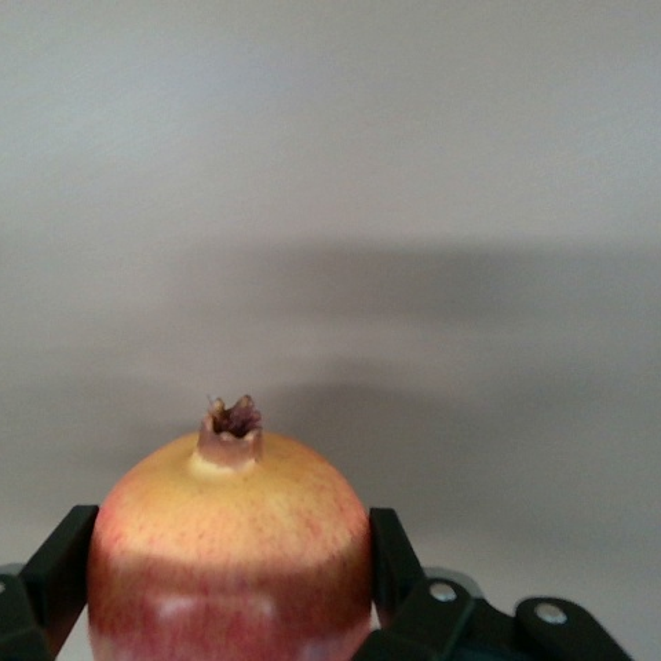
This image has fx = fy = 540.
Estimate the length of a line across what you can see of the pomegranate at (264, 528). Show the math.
True span ~ 6.7 cm
Endpoints: (95, 528), (368, 528)
Apparent span = 368 - 95 = 273 px
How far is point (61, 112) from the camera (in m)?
0.212
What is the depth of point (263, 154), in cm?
21.3
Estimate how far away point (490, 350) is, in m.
0.229
